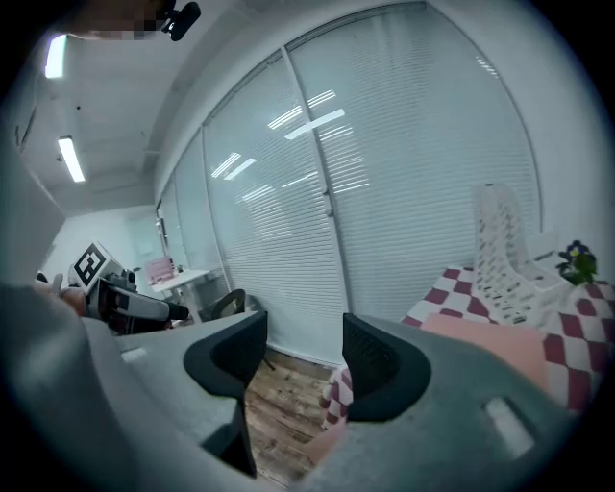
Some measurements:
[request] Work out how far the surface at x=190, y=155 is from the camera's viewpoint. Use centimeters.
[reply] 124.7 centimeters or so.
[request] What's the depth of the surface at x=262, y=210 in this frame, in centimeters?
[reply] About 89.2 centimeters from the camera.
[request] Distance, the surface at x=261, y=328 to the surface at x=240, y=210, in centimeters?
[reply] About 104.8 centimeters.
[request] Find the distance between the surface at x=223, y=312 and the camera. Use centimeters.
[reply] Somewhere near 109.2 centimeters.
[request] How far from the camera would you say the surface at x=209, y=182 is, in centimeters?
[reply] Depth: 112.7 centimeters.
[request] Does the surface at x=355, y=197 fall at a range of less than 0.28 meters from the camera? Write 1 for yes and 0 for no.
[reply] 0
